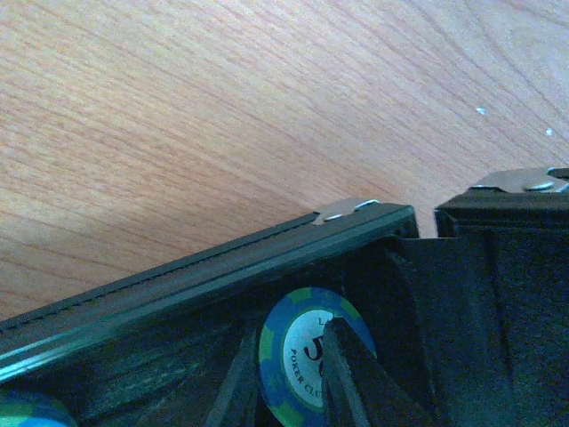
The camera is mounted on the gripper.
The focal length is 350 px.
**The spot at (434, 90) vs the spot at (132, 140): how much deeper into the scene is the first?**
2.5 centimeters

